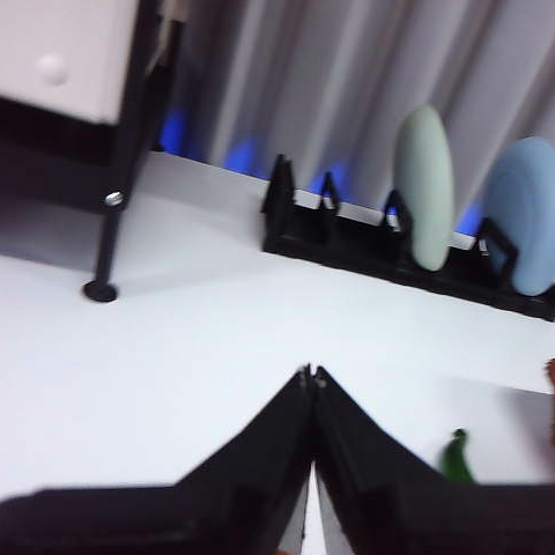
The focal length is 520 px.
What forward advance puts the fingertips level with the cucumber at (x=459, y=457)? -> Roughly 21 centimetres
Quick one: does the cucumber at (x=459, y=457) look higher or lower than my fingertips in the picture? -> Lower
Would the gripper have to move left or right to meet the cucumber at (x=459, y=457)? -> Right
